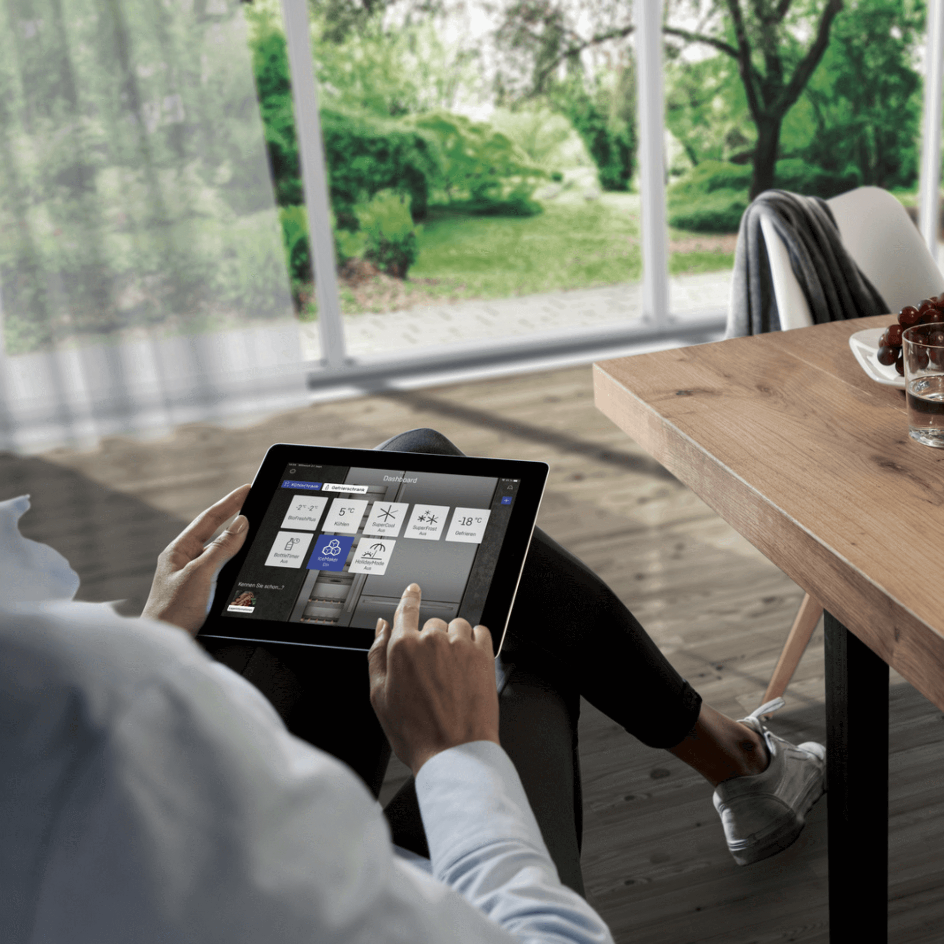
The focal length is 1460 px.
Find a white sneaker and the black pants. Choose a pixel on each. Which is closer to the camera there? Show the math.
White sneaker: at (771, 795), depth ≈ 165.1 cm
Black pants: at (532, 690), depth ≈ 139.7 cm
Comparison: 139.7 < 165.1
Closer: black pants
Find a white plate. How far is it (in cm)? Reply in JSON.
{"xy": [869, 361], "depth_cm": 154.5}
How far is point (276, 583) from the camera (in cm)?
132.7
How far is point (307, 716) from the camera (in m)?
1.360
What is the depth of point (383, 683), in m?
1.135
